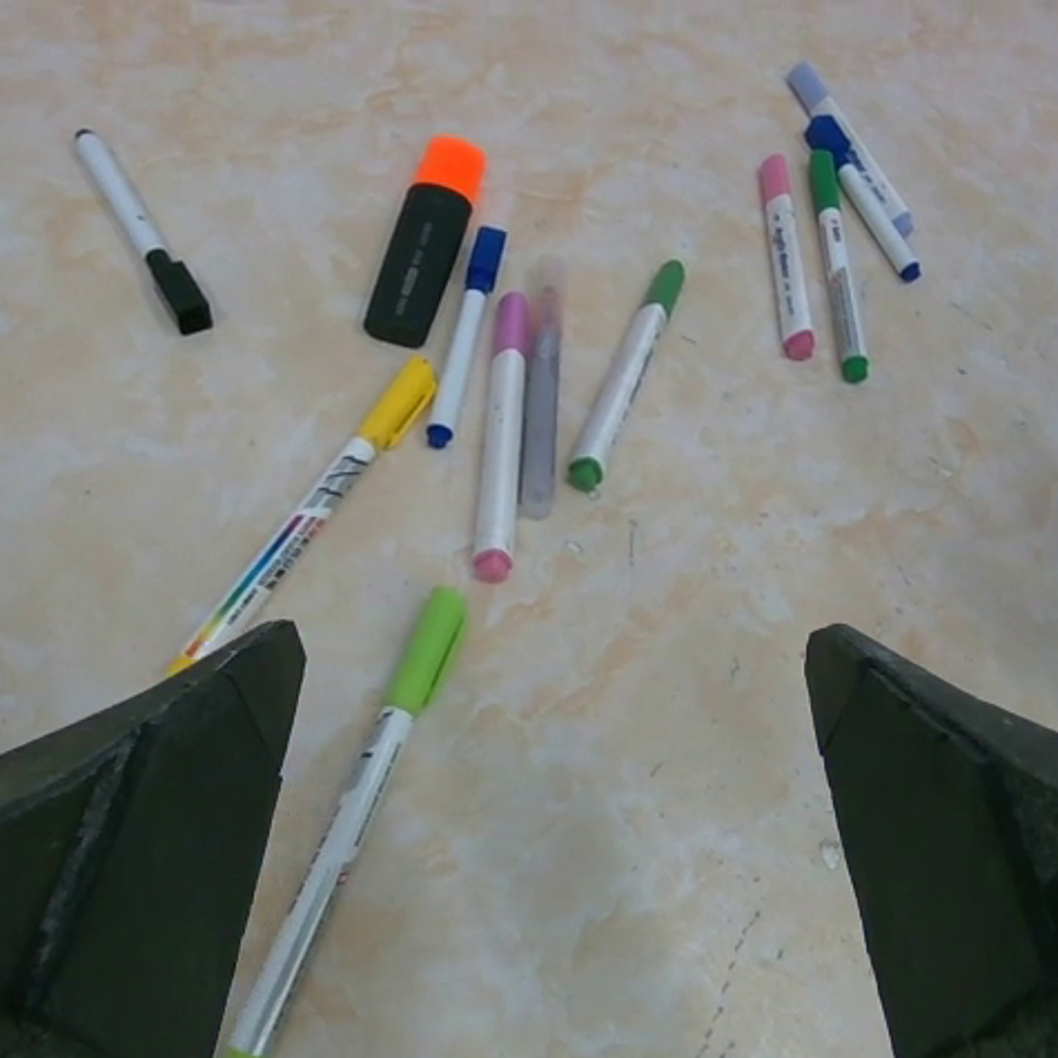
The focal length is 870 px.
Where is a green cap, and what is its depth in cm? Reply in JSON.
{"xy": [662, 281], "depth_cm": 36.5}
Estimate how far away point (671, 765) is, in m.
0.27
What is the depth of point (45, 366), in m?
0.29
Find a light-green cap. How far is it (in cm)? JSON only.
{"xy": [430, 647], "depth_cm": 26.4}
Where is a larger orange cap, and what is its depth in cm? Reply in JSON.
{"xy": [453, 163], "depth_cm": 36.1}
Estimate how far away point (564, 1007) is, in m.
0.23
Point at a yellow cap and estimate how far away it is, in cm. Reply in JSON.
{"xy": [399, 402], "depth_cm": 30.6}
